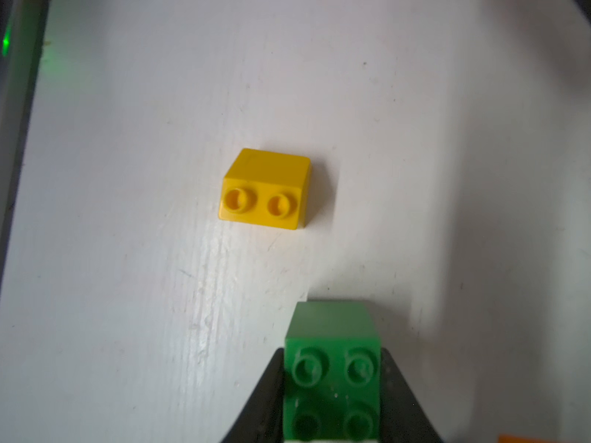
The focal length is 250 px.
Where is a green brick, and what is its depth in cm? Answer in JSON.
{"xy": [331, 356], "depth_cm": 7.7}
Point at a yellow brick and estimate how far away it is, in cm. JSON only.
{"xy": [265, 185], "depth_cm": 9.8}
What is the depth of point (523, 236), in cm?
12.7
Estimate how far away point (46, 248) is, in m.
0.125
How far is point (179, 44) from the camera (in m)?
0.127
